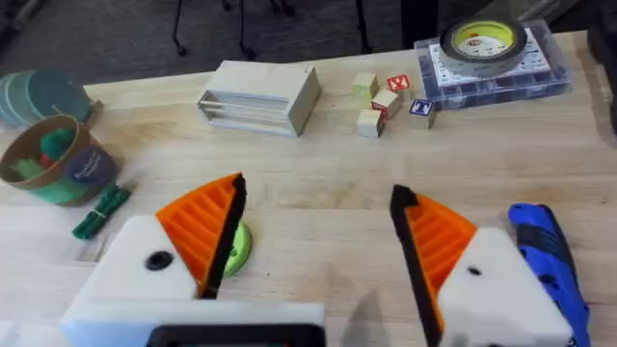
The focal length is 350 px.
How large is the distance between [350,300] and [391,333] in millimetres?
57

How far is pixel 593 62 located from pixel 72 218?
0.846 m

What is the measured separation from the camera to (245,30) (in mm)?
2457

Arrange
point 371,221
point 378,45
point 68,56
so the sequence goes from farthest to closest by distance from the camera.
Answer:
1. point 68,56
2. point 378,45
3. point 371,221

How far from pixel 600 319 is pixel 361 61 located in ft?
1.603

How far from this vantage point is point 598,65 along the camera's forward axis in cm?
50.8

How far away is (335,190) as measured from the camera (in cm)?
49.7

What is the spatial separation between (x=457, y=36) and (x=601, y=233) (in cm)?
32.2

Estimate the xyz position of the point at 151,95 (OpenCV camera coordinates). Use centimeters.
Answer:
(-33.4, -15.0, 73.3)

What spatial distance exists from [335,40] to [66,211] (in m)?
1.845

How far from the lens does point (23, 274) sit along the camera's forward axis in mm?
546

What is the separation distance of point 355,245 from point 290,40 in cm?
204.1

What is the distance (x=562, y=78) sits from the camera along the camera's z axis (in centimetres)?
47.0

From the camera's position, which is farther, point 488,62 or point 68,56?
point 68,56

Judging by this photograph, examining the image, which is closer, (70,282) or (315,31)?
(70,282)

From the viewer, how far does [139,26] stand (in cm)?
290.5

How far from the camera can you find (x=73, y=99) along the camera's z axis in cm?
70.7

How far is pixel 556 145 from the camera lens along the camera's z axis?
454 millimetres

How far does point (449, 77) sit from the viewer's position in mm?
516

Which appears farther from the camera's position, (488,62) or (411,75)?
(411,75)

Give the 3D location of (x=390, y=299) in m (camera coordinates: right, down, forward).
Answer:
(0.088, 0.148, 0.398)

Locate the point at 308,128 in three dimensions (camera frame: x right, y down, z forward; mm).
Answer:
(-6, -64, 575)

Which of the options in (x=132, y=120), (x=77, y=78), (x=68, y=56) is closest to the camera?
(x=132, y=120)
